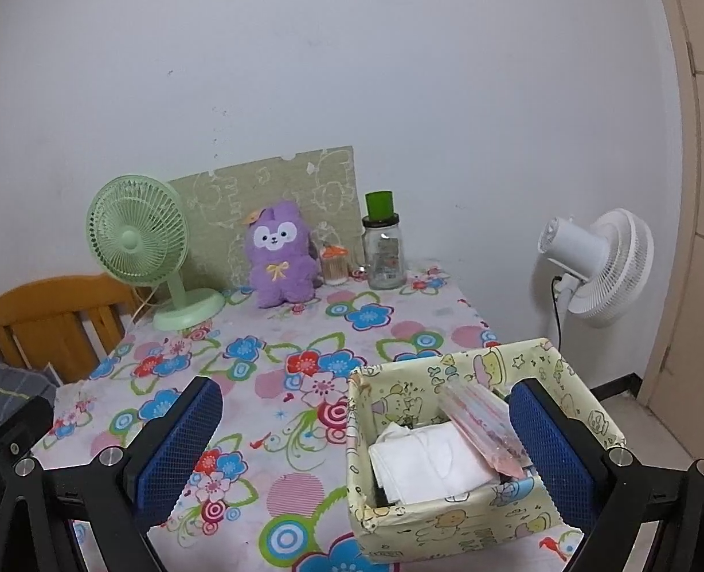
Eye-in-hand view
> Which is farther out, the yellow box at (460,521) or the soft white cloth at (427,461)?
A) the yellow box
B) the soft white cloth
B)
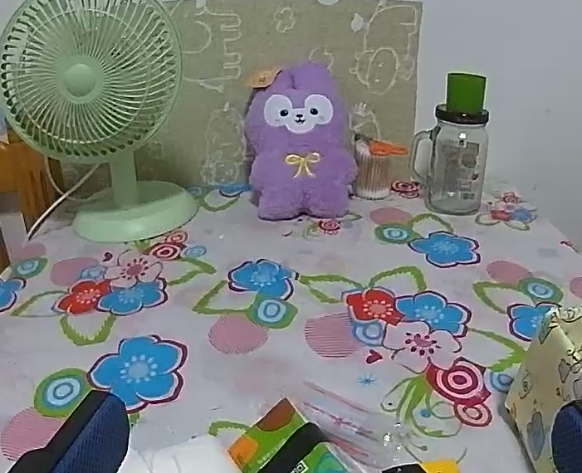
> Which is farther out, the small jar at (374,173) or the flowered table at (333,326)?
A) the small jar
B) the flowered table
A)
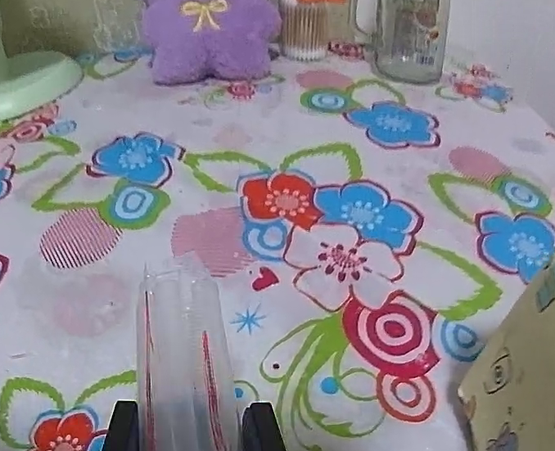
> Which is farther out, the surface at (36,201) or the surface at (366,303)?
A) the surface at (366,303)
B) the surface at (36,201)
B)
